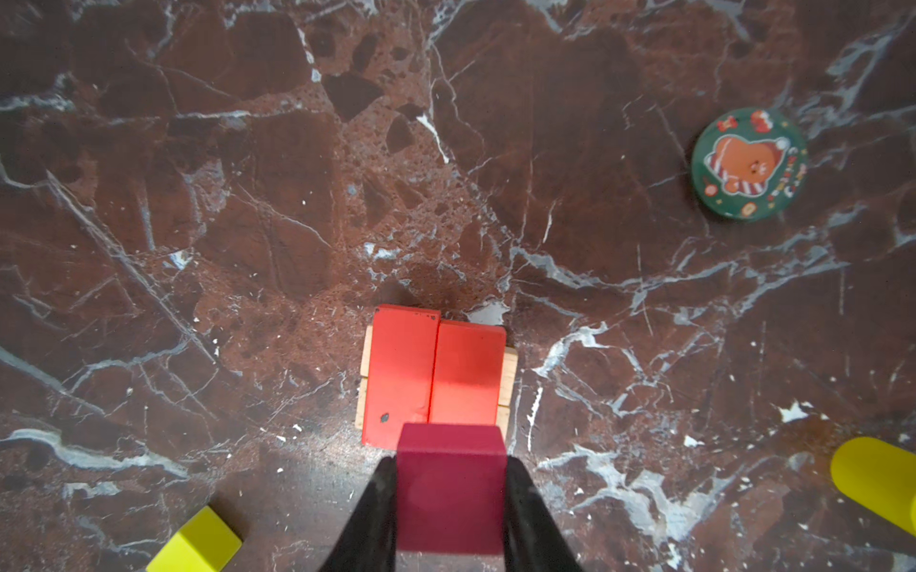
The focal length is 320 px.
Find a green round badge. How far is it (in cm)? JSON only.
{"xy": [749, 168], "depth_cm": 14.9}
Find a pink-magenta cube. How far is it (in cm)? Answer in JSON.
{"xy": [450, 457], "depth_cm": 8.8}
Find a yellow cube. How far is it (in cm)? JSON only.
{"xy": [205, 545], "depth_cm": 17.2}
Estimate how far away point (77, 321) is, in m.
0.188
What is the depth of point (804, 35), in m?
0.152
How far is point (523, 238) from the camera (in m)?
0.166
